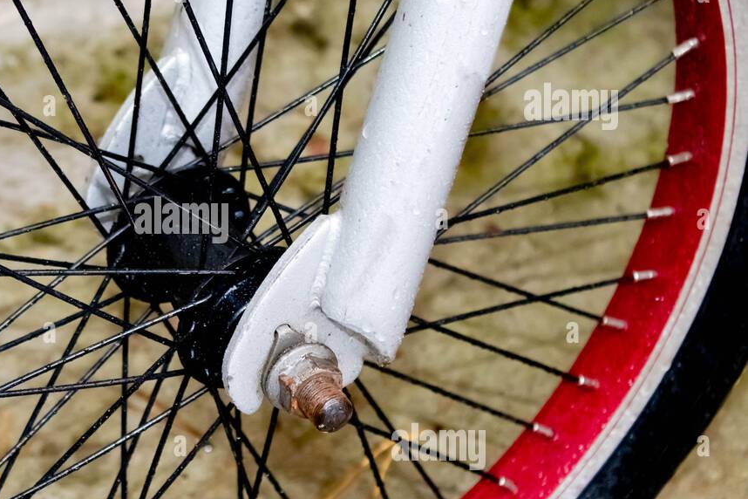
In the real scene, the black hub at (193, 243) and the axle nut at (310, 386) are separated by 7 centimeters, point to point.
The z-distance from the camera to the black hub at (193, 243) is 65 centimeters.
The camera is separated from the axle nut at (310, 386) by 61 centimeters.
From the lens, the surface at (746, 340) is about 71 centimeters away.
The segment joining the surface at (656, 326) and the surface at (703, 75) has a length of 9 centimeters.
